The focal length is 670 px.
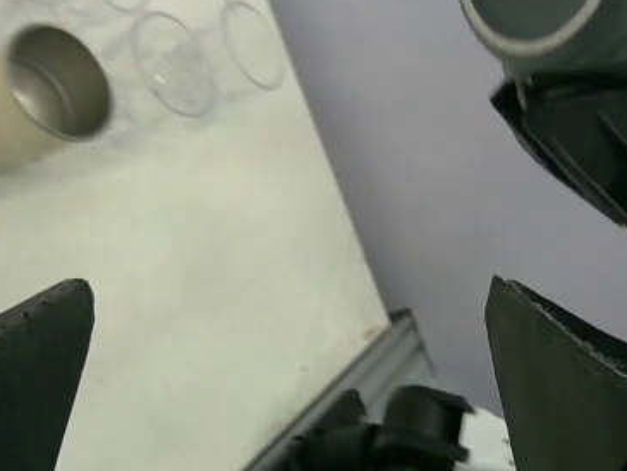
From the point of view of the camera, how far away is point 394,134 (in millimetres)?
850

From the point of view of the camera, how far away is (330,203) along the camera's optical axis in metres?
0.81

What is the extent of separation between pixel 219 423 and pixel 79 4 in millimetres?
366

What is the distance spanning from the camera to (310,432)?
0.63 m

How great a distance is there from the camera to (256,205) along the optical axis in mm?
683

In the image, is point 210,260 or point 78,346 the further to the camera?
point 210,260

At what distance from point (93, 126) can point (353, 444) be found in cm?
34.0

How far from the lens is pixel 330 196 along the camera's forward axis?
81.7 centimetres

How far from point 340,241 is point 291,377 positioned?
20.9 cm

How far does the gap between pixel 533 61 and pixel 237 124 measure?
50.1 centimetres

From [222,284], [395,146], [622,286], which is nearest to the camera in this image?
[222,284]

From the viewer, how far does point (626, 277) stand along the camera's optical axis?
765 mm

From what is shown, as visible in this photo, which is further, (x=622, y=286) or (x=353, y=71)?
(x=353, y=71)

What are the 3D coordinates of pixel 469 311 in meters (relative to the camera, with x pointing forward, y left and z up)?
(0.863, -0.201, -0.098)

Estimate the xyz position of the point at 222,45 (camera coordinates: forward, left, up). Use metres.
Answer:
(0.708, 0.097, 0.202)

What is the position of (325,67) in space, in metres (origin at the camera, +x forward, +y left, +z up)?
(0.870, -0.016, 0.219)

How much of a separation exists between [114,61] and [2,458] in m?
0.51

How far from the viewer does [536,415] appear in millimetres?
119

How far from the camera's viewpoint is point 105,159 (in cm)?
53.0

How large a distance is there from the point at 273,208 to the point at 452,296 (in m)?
0.29

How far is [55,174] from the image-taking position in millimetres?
488

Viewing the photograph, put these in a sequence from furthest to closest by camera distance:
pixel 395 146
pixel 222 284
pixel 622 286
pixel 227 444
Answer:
1. pixel 395 146
2. pixel 622 286
3. pixel 222 284
4. pixel 227 444

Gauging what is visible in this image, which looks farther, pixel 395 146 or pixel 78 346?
pixel 395 146
